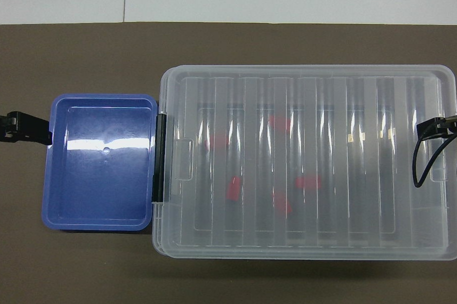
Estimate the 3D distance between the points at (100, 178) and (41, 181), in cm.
14.8
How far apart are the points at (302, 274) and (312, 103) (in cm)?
41.3
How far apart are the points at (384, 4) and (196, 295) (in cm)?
88.7
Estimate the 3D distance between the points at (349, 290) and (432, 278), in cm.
20.0
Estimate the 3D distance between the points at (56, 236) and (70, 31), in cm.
53.3
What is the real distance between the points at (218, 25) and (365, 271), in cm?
72.7
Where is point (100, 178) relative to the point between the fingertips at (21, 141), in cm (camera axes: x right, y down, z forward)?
-2.0, 7.0, 30.3
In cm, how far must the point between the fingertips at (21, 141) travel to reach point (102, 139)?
31.4
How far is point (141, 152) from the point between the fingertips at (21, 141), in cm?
31.8
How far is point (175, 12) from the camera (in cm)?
91.0
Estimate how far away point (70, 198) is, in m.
0.844
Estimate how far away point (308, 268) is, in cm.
83.2
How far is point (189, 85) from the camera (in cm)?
70.8
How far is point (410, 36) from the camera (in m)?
0.894
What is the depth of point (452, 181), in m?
0.662
